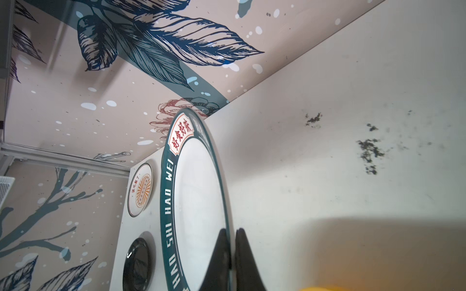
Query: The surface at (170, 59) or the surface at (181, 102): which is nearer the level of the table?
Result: the surface at (181, 102)
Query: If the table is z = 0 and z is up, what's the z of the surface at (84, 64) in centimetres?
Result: 27.5 cm
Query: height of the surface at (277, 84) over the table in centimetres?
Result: 0.0 cm
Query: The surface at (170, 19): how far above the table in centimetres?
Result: 20.5 cm
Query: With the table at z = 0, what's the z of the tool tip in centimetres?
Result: 20.0 cm
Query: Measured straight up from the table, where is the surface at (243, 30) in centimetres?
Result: 10.6 cm
